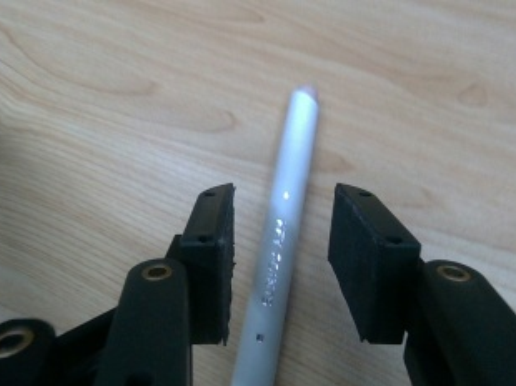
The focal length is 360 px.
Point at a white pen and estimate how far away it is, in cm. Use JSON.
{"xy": [262, 336], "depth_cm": 10.7}
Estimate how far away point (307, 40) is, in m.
0.174
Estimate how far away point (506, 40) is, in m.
0.171
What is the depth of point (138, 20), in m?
0.183
